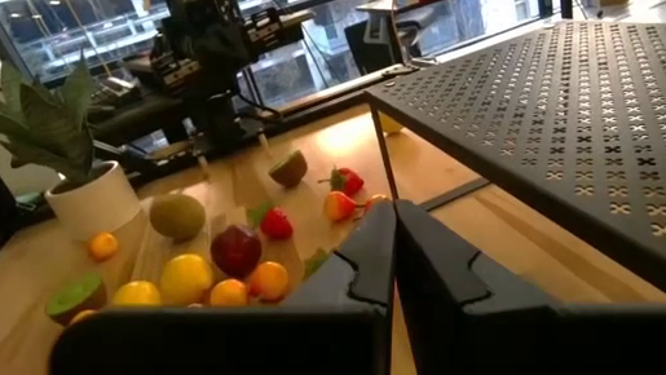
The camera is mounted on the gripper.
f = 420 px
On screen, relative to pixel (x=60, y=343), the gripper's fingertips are higher.
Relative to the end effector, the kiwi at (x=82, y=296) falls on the left.
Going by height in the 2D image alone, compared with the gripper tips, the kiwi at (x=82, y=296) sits lower.
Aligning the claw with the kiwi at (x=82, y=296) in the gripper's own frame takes 10.4 in left and 8.3 in down.
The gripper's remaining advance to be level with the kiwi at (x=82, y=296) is 8.3 in.
